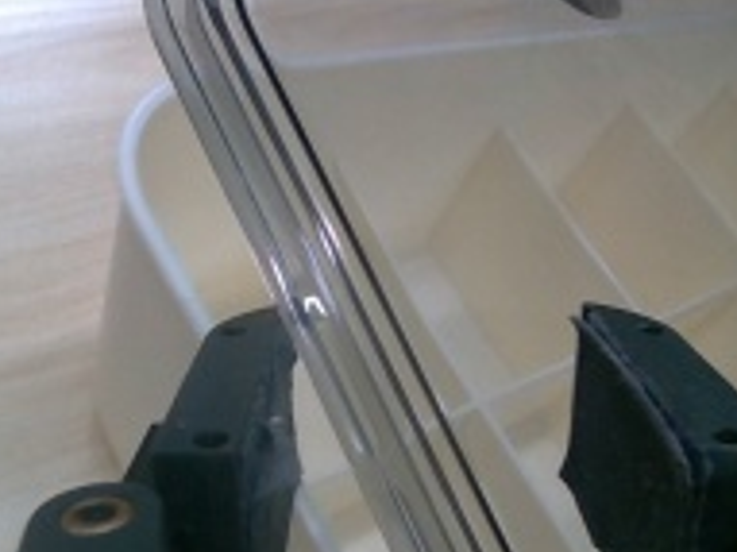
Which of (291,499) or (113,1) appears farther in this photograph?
(113,1)

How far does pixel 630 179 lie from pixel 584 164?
0.01 m

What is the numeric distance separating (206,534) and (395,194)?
0.470ft

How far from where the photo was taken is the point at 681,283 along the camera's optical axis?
0.24 meters

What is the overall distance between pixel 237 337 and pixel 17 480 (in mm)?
104

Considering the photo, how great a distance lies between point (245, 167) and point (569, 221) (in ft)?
0.43

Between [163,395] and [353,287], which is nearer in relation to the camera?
[353,287]

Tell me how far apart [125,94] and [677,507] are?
20.8cm

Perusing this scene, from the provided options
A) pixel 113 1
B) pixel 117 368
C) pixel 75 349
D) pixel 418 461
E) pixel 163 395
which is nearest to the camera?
pixel 418 461

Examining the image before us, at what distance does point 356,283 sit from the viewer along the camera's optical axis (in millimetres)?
88

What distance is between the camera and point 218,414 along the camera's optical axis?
0.252ft

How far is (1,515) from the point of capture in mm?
165

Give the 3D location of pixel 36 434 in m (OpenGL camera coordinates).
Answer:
(-0.071, -0.034, -0.177)

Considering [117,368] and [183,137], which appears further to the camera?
[117,368]

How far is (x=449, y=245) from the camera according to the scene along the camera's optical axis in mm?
230

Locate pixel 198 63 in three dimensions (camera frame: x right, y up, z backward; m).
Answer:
(-0.020, 0.025, -0.099)

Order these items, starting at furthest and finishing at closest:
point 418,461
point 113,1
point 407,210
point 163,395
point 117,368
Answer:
1. point 113,1
2. point 407,210
3. point 117,368
4. point 163,395
5. point 418,461

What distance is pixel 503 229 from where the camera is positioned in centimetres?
21.8

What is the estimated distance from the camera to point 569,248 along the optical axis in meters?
0.21

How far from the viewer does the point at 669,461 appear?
74mm

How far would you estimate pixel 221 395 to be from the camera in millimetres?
80

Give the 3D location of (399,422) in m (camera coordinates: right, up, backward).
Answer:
(0.003, -0.015, -0.084)

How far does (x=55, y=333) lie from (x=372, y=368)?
0.13m
